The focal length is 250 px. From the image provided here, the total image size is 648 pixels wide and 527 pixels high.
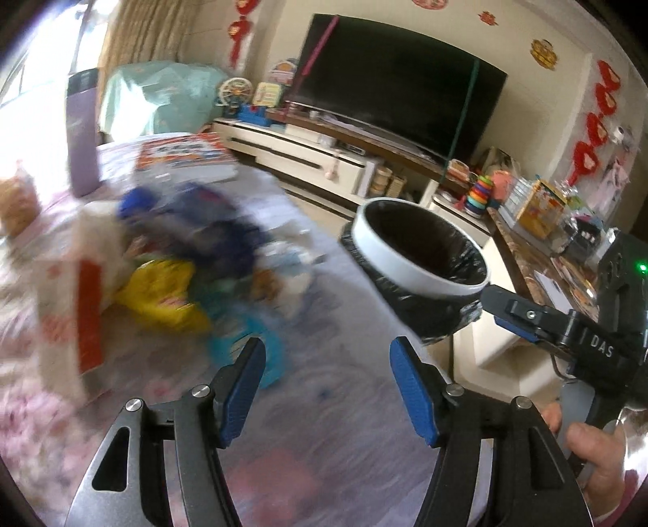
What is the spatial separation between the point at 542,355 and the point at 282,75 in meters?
2.080

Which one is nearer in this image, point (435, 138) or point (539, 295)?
point (539, 295)

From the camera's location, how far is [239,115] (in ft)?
4.440

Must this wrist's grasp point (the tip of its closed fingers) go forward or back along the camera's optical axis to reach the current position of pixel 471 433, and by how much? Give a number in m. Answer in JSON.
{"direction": "back", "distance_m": 0.075}

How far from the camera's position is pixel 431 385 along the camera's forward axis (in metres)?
0.079

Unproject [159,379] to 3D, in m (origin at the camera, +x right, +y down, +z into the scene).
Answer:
(-0.114, 0.065, 0.138)

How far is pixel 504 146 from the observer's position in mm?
1158

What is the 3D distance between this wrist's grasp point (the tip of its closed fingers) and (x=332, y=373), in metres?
0.071

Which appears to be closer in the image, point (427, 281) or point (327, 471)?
point (327, 471)

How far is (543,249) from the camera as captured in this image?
2.504 ft

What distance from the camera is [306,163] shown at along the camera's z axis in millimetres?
1335

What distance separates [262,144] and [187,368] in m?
1.514

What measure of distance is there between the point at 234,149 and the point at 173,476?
1720 mm

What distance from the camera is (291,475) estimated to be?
0.128 metres

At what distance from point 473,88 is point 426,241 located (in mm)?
1181

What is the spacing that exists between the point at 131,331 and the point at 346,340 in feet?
0.581

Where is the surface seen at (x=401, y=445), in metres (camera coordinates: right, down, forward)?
(0.054, 0.121, 0.160)

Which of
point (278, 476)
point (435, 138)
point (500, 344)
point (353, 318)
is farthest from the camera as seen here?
point (435, 138)

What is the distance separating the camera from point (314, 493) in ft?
0.405

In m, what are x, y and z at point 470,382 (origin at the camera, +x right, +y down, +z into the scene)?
(0.448, 0.319, 0.693)

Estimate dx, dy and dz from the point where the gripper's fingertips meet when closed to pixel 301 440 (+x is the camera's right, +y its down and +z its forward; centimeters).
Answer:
(-1.8, 6.9, 1.7)

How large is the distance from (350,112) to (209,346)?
1.503 metres

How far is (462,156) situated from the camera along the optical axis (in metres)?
1.167

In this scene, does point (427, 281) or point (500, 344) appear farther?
point (500, 344)

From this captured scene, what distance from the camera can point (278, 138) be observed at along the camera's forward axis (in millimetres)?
1297

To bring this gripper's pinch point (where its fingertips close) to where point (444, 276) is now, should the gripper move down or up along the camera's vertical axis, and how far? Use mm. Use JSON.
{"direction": "up", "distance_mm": 46}

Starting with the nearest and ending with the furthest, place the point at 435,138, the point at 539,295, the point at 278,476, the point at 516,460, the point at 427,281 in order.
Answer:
the point at 516,460, the point at 278,476, the point at 427,281, the point at 539,295, the point at 435,138
